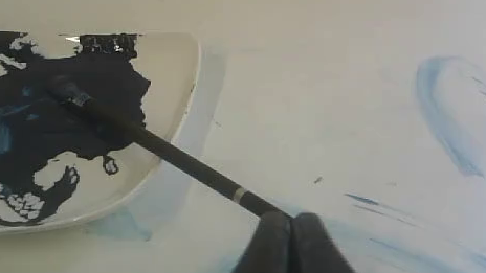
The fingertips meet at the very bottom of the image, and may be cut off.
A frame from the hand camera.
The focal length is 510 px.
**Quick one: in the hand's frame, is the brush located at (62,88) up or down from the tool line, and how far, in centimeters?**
You'd move 6.1 cm down.

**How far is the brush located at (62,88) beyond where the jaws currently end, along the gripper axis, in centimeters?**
Looks like 33.0 cm.

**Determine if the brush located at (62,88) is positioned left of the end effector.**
Yes

